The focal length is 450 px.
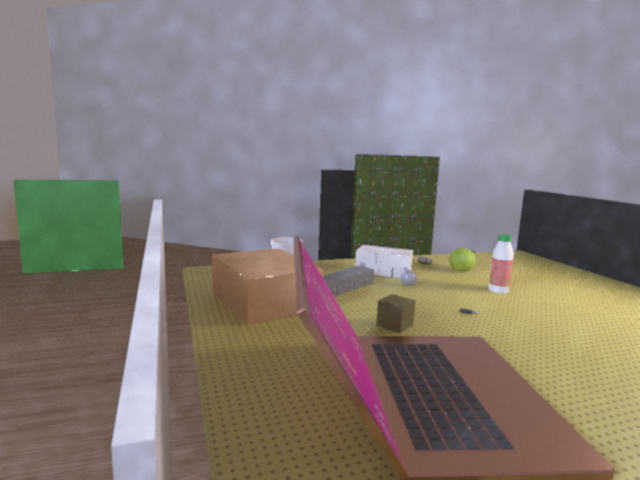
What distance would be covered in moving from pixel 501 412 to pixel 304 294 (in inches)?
12.32

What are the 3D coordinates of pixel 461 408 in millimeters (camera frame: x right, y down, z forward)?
(179, 213, 563)

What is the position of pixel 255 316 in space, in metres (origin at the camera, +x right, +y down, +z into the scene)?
(-0.121, 0.143, 0.835)

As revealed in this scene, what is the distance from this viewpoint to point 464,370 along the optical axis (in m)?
0.663

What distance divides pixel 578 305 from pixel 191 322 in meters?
0.841

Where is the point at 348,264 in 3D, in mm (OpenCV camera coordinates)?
(82, 71, 1285)

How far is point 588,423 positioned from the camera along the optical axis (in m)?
0.563

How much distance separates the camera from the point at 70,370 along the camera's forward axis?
84.76 inches

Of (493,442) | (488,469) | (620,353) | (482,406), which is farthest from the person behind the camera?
(620,353)

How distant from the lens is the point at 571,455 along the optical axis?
48.3 centimetres

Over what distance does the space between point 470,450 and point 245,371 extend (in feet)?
1.074

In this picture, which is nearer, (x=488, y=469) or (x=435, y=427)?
(x=488, y=469)

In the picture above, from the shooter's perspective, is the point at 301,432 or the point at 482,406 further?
the point at 482,406

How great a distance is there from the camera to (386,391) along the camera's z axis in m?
0.597

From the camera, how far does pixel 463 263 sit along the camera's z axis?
1217mm

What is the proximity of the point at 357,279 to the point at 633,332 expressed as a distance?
1.836 feet

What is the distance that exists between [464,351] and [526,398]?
142mm

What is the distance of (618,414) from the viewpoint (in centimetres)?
58.5

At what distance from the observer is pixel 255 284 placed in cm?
82.2

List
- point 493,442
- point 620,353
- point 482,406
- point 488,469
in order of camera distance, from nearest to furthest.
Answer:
point 488,469 < point 493,442 < point 482,406 < point 620,353

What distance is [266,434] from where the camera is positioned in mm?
519

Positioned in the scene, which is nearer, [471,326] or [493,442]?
[493,442]

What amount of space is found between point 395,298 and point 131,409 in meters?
0.647
